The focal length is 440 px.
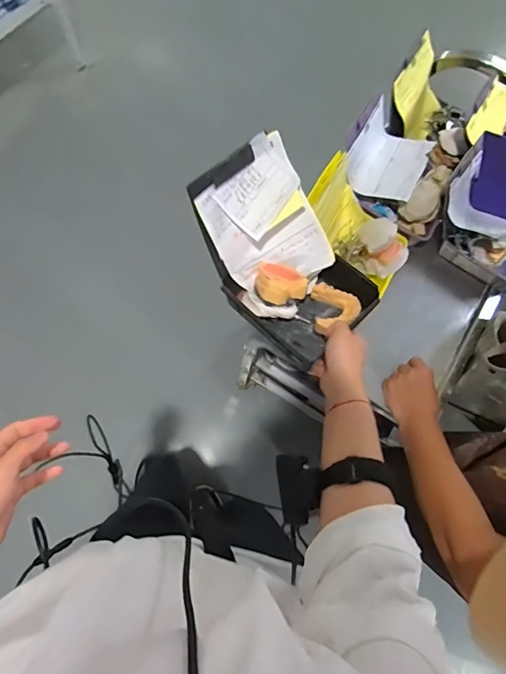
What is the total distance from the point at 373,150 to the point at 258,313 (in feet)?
1.626

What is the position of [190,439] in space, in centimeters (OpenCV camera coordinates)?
(-20.2, 33.0, 143.1)

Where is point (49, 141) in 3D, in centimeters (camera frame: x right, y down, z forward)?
(-80.5, -77.6, 175.6)

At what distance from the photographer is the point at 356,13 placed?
1638mm

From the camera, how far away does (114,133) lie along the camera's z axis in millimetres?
1791

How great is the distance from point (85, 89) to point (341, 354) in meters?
1.746

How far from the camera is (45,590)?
0.338 m

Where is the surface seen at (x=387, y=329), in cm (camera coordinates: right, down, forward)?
(27.2, -1.5, 89.4)

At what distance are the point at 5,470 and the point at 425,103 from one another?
1.002 m

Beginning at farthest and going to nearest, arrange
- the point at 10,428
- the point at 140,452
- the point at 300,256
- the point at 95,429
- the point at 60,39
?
the point at 60,39 > the point at 140,452 > the point at 95,429 > the point at 300,256 > the point at 10,428

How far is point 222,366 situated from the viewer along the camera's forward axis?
1.446 meters

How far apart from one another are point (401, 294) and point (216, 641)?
2.504 feet

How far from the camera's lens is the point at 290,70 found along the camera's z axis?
1.725 metres

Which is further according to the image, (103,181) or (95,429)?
(103,181)

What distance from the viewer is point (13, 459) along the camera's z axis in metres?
0.418

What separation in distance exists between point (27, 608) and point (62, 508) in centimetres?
92.8

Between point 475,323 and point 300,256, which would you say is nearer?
point 300,256

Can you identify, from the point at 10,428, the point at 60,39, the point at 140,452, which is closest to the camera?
the point at 10,428

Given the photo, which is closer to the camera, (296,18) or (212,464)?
(212,464)

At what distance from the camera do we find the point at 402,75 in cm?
82.6

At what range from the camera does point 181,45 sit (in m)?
1.717

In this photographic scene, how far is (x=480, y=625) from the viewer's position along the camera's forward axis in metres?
0.457

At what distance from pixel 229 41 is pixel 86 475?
164.5 centimetres
